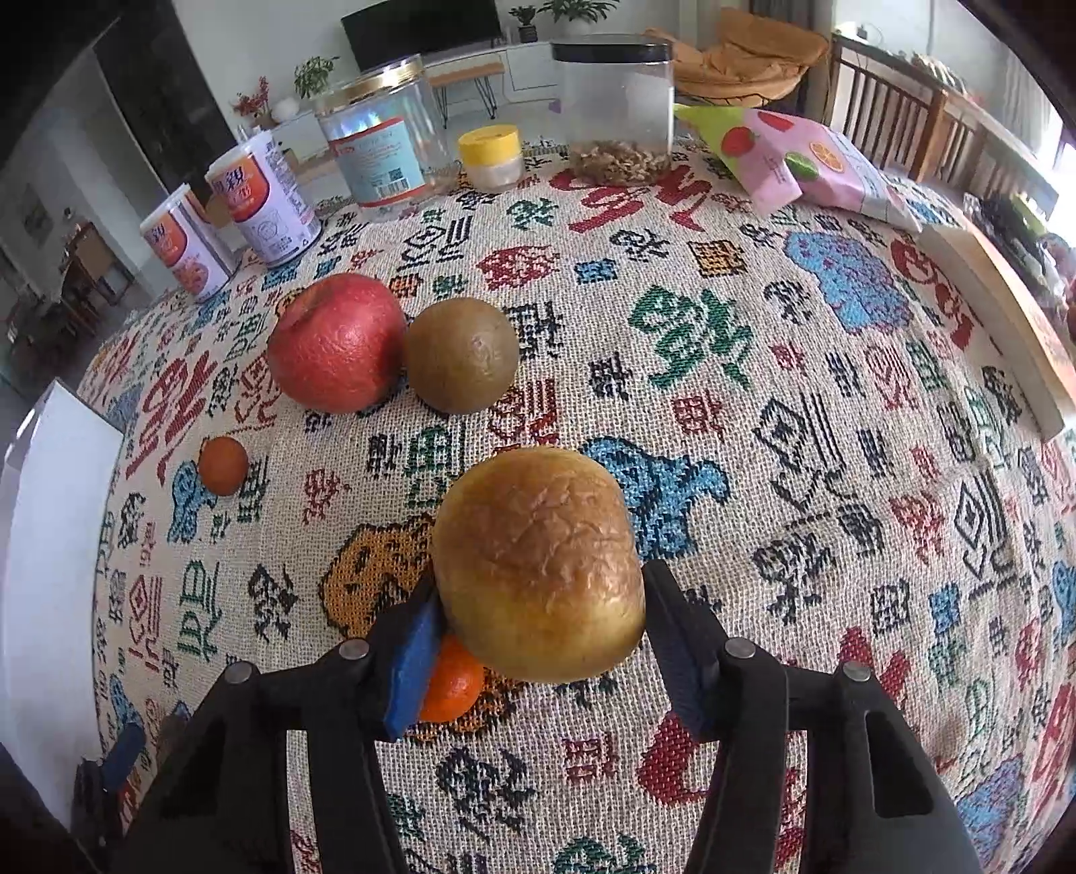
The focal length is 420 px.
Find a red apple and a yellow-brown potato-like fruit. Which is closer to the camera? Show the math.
Red apple: pixel (334, 353), depth ≈ 14.8 cm
Yellow-brown potato-like fruit: pixel (536, 563), depth ≈ 8.8 cm
Compare the depths: 8.8 < 14.8
Closer to the camera: yellow-brown potato-like fruit
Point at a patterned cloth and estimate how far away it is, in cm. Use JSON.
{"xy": [805, 417], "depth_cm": 15.4}
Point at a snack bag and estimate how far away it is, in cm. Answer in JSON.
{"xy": [779, 156], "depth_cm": 18.7}
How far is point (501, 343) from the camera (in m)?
0.155
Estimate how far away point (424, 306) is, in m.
0.215
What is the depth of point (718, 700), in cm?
6.6
